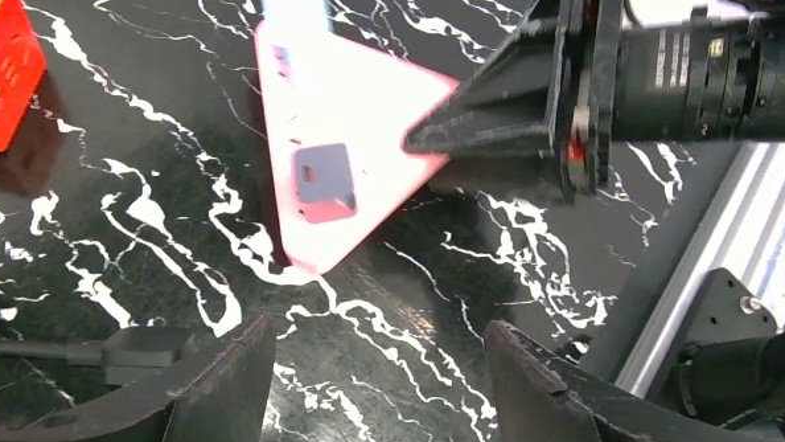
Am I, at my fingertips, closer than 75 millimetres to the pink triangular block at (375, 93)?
No.

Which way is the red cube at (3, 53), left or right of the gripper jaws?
Left.

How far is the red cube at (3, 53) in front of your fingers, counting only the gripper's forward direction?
14.5 centimetres.

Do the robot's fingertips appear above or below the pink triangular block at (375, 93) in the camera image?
Below.

